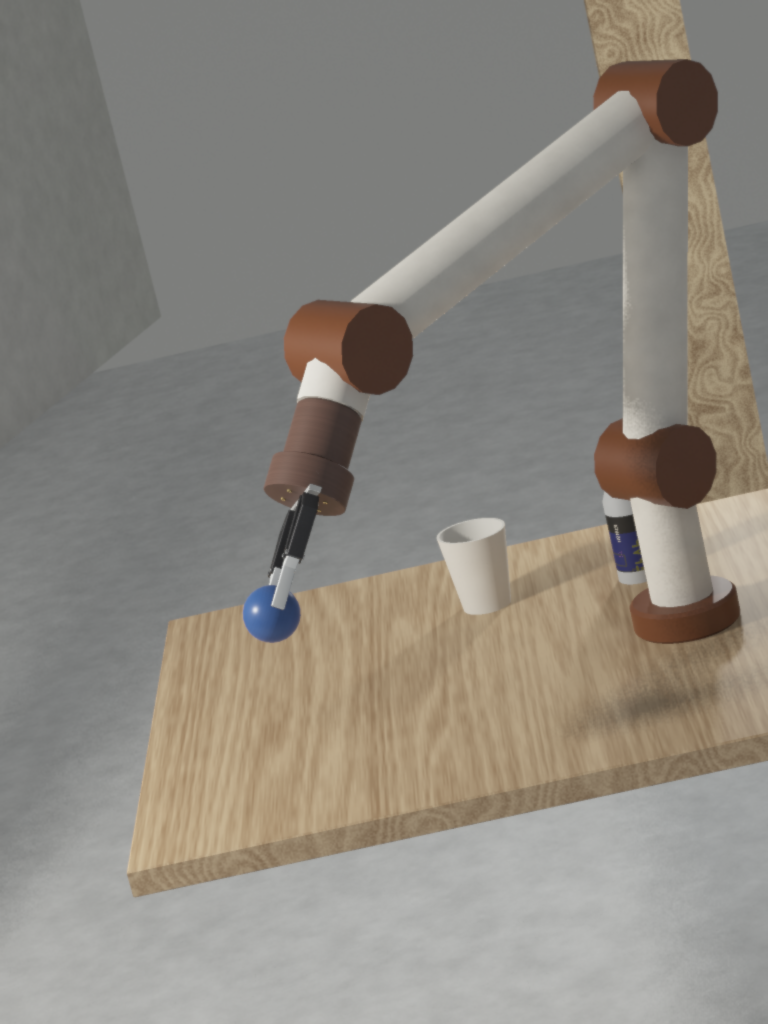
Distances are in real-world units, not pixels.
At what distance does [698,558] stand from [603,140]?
47.1 cm

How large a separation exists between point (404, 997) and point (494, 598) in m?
0.770

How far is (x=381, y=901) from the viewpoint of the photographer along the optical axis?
13.004 feet

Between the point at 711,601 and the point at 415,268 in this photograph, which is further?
the point at 711,601

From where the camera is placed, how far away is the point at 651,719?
2.745m

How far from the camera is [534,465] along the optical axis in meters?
5.853

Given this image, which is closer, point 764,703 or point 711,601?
point 764,703

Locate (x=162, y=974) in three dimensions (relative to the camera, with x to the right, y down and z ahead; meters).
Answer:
(-0.322, 0.673, 3.897)

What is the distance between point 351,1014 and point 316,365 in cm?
128.0

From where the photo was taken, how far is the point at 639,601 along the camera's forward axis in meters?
2.976

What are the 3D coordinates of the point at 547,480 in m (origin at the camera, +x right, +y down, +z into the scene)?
(0.350, -0.067, 5.730)

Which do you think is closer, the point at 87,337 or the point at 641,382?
the point at 641,382

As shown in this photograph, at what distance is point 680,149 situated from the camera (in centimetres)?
284.7

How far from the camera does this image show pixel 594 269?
7473 mm

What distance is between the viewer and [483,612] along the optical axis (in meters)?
3.152

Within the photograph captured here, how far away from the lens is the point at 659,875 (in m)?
3.840

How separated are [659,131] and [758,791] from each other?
1.493 meters
